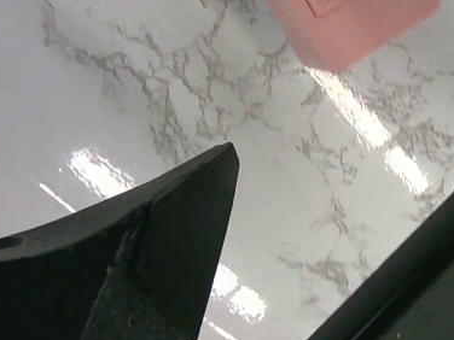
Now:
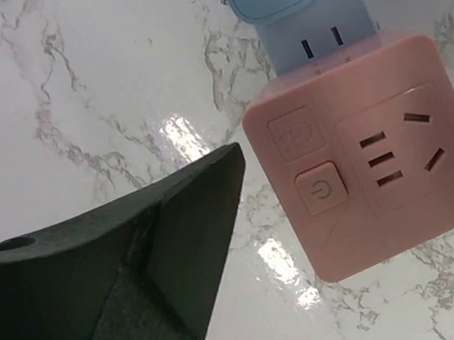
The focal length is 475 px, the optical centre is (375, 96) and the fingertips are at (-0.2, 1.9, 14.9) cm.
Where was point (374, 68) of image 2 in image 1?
out of view
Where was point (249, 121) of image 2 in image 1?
out of view
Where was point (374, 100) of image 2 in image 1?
out of view
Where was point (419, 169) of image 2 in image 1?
out of view
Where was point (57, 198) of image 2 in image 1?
[70, 98]
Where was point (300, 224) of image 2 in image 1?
[309, 24]
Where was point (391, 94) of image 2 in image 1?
out of view
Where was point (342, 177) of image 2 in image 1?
out of view
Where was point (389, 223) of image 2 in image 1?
[373, 22]
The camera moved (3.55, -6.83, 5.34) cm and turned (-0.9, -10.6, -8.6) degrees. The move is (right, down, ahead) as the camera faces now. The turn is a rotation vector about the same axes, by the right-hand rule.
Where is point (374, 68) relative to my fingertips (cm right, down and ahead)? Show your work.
Match in image 1: out of view, so can't triangulate
Depth by eye ≈ 13.2 cm
Right of the camera = (x - centre x) × depth / focal length = (374 - 375) × 13.2 / 475 = 0.0 cm
Down from the camera = (y - centre y) × depth / focal length = (68 - 96) × 13.2 / 475 = -0.8 cm
Offset = (right, down, depth) - fingertips = (0.0, -0.8, 13.2) - (-0.2, 1.9, 14.9) = (0.2, -2.7, -1.7) cm
Between the fingers? no
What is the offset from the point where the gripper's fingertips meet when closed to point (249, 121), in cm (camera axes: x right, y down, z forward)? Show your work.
Match in image 1: out of view, so can't triangulate
Depth by eye ≈ 13.0 cm
Right of the camera = (x - centre x) × depth / focal length = (249 - 375) × 13.0 / 475 = -3.4 cm
Down from the camera = (y - centre y) × depth / focal length = (121 - 96) × 13.0 / 475 = 0.7 cm
Offset = (right, down, depth) - fingertips = (-3.4, 0.7, 13.0) - (-0.2, 1.9, 14.9) = (-3.2, -1.2, -1.9) cm
Between the fingers? no
